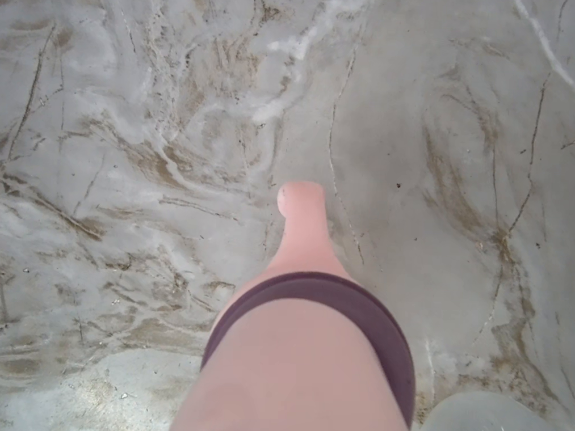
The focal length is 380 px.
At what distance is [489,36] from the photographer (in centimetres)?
26.4

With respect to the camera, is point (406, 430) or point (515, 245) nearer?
point (406, 430)

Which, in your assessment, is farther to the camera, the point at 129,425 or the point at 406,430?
the point at 129,425

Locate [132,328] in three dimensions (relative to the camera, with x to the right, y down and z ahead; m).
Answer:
(-0.105, 0.071, 0.252)

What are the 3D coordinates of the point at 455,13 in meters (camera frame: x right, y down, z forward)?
(0.112, -0.124, 0.266)

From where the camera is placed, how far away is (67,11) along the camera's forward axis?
271 millimetres

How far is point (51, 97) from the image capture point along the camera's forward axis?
0.875 feet

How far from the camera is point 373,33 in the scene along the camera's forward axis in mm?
266

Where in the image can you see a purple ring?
(377, 322)

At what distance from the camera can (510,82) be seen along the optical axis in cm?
26.1

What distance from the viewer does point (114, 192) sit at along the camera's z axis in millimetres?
260

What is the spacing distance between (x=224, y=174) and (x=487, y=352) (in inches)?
8.13

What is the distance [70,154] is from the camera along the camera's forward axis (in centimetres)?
26.3

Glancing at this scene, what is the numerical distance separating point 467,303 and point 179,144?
21.7 centimetres

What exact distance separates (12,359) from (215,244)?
0.514ft

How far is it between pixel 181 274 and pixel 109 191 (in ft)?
0.24

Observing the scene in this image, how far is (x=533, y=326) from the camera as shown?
0.25 metres
